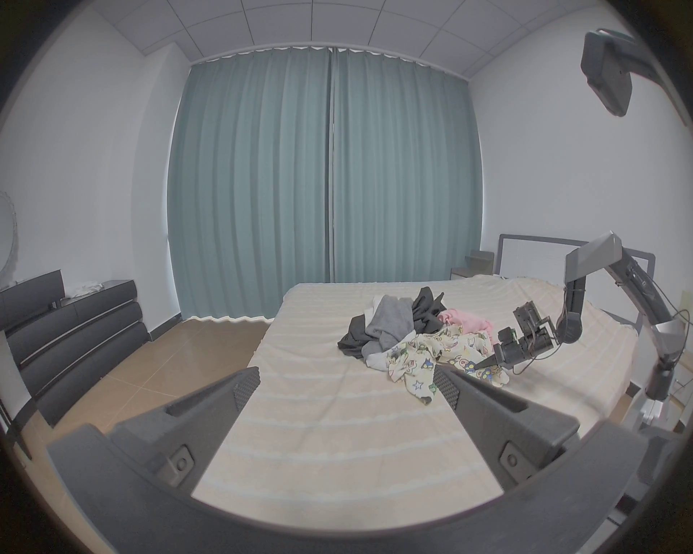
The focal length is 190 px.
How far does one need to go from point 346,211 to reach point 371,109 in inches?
41.33

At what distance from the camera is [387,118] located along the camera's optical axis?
1425 mm

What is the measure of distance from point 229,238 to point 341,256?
40.58 inches

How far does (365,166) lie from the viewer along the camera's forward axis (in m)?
1.507

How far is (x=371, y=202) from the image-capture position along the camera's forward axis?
1.586 m

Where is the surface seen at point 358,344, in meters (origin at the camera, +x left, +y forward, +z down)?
(-0.038, 0.547, 0.205)

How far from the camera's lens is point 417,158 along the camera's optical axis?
1548 millimetres

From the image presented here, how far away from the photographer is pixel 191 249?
1.438m

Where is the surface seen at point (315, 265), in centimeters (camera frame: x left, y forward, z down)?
(26.9, 163.6, -9.8)

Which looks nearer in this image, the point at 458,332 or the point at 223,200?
the point at 458,332

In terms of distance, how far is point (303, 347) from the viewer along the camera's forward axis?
606 mm

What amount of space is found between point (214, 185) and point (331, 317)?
5.190 ft

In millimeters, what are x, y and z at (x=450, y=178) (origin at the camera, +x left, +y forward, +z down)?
(-1087, 1645, -1025)

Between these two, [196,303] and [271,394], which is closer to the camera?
[271,394]

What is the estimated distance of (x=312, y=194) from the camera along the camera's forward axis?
150.1 centimetres

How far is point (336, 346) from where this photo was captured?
618mm

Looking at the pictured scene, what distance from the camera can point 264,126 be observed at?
1.295m

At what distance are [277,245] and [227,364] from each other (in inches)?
40.30

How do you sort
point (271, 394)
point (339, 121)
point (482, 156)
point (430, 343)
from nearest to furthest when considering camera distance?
point (271, 394), point (430, 343), point (339, 121), point (482, 156)

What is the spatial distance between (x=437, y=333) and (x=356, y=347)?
262mm

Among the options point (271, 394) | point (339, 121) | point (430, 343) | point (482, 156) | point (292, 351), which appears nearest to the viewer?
point (271, 394)

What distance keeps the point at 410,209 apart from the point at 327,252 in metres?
0.876

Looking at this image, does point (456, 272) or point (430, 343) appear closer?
point (430, 343)
